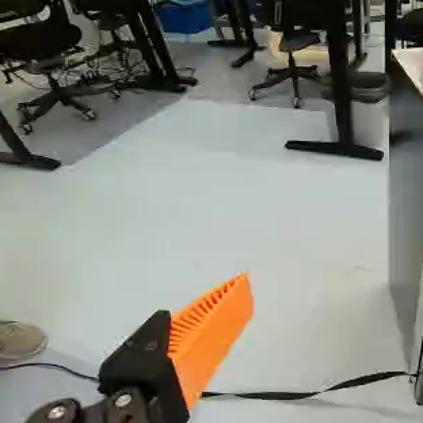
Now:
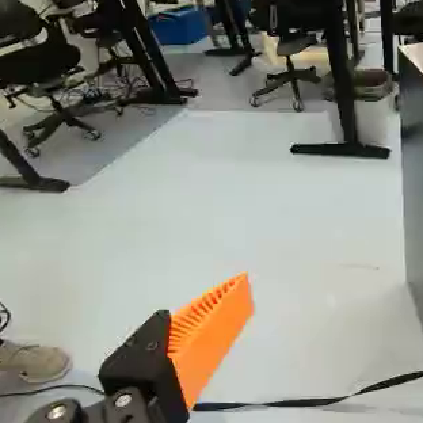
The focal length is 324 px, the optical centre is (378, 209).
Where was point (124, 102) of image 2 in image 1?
[121, 85]
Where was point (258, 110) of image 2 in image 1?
[256, 104]
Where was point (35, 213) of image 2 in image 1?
[23, 190]
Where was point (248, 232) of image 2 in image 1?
[236, 224]
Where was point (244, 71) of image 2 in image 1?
[246, 64]
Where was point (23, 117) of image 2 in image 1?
[19, 93]
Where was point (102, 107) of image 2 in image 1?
[99, 89]
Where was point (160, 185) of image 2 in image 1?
[152, 170]
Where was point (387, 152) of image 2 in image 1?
[380, 154]
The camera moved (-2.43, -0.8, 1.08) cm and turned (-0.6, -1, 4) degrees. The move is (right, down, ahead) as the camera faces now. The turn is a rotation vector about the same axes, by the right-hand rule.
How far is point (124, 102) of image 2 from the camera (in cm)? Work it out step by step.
Same point in image 1: (121, 85)
Lens distortion: small
With the camera's turn undone = (121, 85) rotated by (0.6, 1, -4) degrees = (121, 101)
Shift in x = 121 - 124 = -3 px, too small to triangulate
Estimated depth ≈ 269.6 cm
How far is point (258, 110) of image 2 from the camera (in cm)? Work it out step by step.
Same point in image 1: (256, 104)
Lens distortion: small
With the camera's turn undone = (256, 104) rotated by (0.6, 1, -4) degrees = (255, 110)
Shift in x = 255 - 258 = -3 px, too small to triangulate
Estimated depth ≈ 236.0 cm
